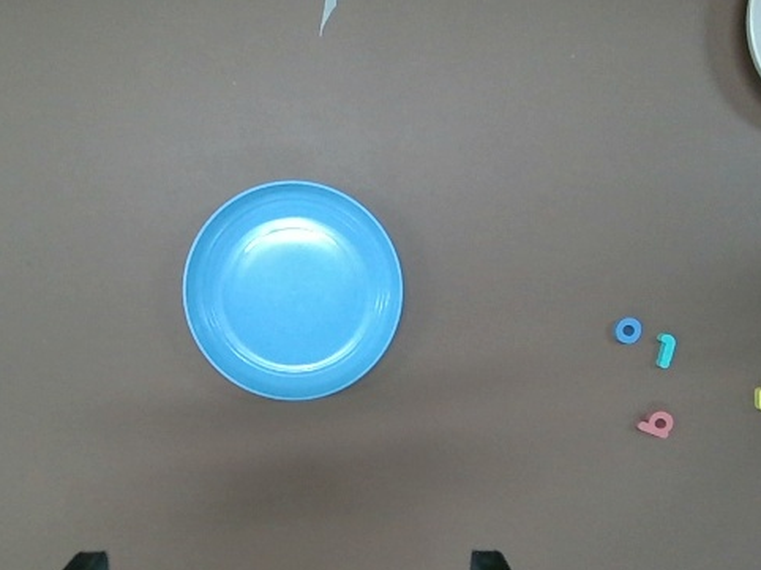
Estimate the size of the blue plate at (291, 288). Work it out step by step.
Actual span ≈ 19.7 cm
Edges: (292, 182), (292, 400)
Apparent span = 400 − 182 = 218 px
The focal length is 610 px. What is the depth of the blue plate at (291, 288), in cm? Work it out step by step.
Depth = focal length × actual span ÷ apparent span = 610 × 19.7 ÷ 218 = 55.1 cm
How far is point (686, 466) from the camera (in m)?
0.605
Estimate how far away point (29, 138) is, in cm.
55.1
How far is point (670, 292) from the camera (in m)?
0.583
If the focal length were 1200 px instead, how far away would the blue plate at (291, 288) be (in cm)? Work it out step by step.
Depth = focal length × actual span ÷ apparent span = 1200 × 19.7 ÷ 218 = 108.4 cm
